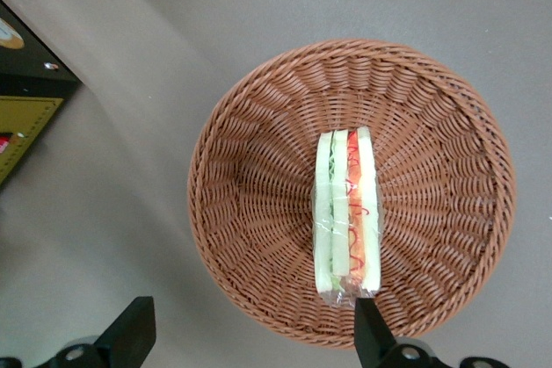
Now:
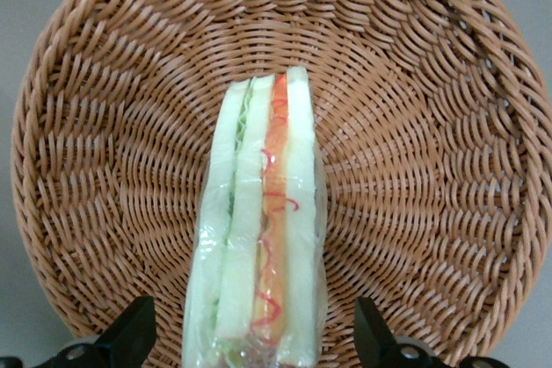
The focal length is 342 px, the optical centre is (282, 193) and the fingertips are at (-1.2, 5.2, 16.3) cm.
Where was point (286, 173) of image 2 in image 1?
[361, 194]
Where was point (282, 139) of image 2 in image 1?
[358, 174]
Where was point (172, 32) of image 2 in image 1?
[283, 100]
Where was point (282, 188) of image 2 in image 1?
[359, 202]
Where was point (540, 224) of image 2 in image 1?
[503, 224]
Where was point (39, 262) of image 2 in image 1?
[200, 239]
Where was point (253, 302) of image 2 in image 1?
[349, 260]
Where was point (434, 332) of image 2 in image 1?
[440, 288]
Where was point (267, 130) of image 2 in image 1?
[348, 167]
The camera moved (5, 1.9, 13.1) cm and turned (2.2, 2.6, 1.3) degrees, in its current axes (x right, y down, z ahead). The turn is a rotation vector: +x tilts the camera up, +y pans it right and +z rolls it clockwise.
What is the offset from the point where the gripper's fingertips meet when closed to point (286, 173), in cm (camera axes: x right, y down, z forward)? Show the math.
In image 1: (361, 194)
Lens distortion: small
Corrected for the turn = (361, 194) rotated by (-2.2, -2.6, -1.3) degrees = (345, 205)
Shift in x = 345 - 286 = 59 px
Pixels from centre = 345 - 282 = 63 px
Depth = (focal length × move right - pixels from centre × move ahead) / shift = (342 × 5 - 63 × 13.1) / 59 = (1710 - 825.3) / 59 = 884.7 / 59 = 15.0 cm
Right of the camera = (x - centre x) × depth / focal length = (286 - 282) × 15.0 / 342 = 0.2 cm
Down from the camera = (y - centre y) × depth / focal length = (173 - 193) × 15.0 / 342 = -0.9 cm
Offset = (right, down, depth) - fingertips = (0.2, -0.9, 15.0) - (-1.2, 5.2, 16.3) = (1.4, -6.1, -1.3) cm
If I closed now, would that point be between the fingertips? no
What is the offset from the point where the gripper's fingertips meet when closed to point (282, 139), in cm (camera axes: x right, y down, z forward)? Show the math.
In image 1: (358, 174)
Lens distortion: small
Corrected for the turn = (358, 174) rotated by (-2.2, -2.6, -1.3) degrees = (341, 186)
Shift in x = 341 - 282 = 59 px
Pixels from centre = 341 - 282 = 59 px
Depth = (focal length × move right - pixels from centre × move ahead) / shift = (342 × 5 - 59 × 13.1) / 59 = (1710 - 772.9) / 59 = 937.1 / 59 = 15.9 cm
Right of the camera = (x - centre x) × depth / focal length = (282 - 282) × 15.9 / 342 = 0.0 cm
Down from the camera = (y - centre y) × depth / focal length = (139 - 193) × 15.9 / 342 = -2.5 cm
Offset = (right, down, depth) - fingertips = (0.0, -2.5, 15.9) - (-1.2, 5.2, 16.3) = (1.2, -7.7, -0.4) cm
If I closed now, would that point be between the fingertips? no
